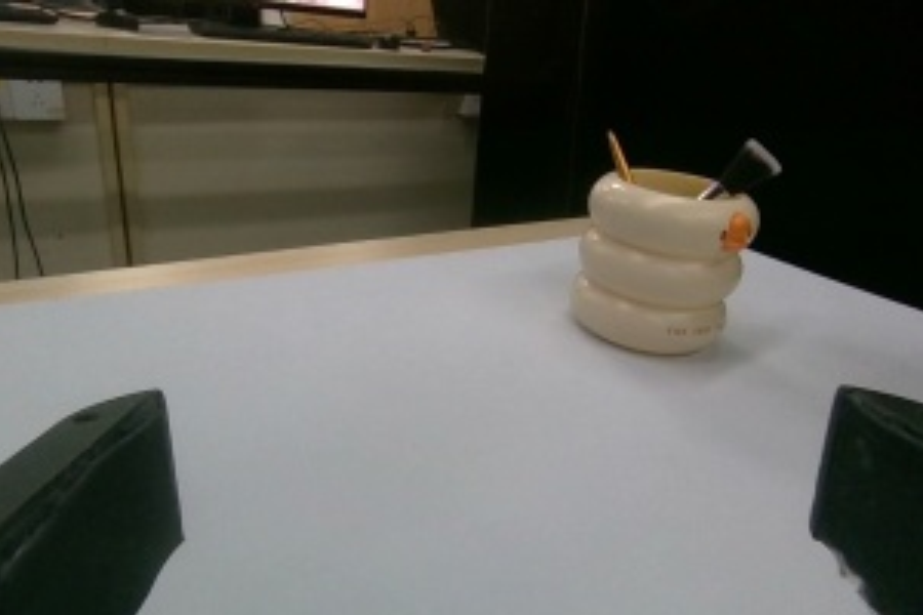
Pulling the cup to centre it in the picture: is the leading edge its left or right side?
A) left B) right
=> A)
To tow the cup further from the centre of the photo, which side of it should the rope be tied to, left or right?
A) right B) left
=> A)
